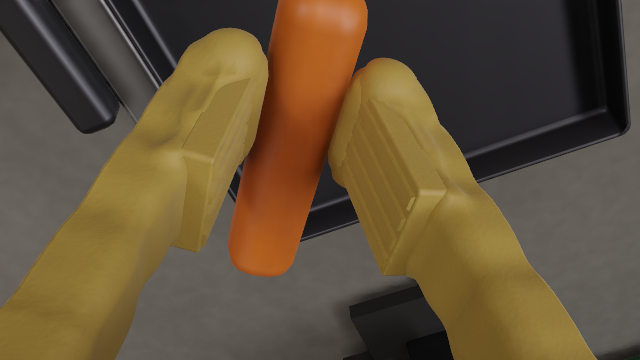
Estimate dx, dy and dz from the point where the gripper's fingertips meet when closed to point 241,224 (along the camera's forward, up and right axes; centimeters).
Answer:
(1.3, -2.8, -1.4)

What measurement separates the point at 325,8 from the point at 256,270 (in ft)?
0.23

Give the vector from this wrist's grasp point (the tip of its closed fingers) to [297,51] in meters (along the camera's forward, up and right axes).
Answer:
(-0.017, 0.008, 0.000)

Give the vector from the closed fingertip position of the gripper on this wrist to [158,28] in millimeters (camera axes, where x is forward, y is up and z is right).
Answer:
(335, 100, -120)

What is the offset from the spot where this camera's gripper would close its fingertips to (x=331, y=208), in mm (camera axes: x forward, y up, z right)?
(450, -44, 16)

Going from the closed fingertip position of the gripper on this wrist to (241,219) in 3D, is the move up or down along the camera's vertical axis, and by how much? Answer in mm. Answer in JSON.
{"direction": "down", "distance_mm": 26}

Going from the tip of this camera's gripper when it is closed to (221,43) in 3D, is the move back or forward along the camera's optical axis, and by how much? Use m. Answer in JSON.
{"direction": "back", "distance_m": 0.019}

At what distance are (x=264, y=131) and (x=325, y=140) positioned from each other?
0.53 inches

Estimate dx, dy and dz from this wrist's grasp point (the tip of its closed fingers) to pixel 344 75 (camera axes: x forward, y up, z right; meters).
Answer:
(-0.012, 0.004, 0.009)

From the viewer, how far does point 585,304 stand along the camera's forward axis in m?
2.03

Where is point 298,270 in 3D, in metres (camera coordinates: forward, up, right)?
(1.835, -0.272, -0.065)

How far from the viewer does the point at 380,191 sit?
4.50 inches

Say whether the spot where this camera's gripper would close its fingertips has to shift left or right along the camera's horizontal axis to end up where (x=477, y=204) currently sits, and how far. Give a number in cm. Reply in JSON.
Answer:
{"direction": "right", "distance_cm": 3.2}

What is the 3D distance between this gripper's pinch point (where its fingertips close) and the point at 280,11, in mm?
23

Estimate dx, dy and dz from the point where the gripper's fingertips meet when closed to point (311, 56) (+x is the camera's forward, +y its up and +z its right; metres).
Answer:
(-0.017, 0.007, 0.003)

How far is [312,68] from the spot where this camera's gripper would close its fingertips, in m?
0.02

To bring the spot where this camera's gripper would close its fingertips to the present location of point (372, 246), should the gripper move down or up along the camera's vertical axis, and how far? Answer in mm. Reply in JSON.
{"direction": "down", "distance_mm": 30}

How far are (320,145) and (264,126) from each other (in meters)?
0.01

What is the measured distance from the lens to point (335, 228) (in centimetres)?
56.4

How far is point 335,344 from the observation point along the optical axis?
2070 mm
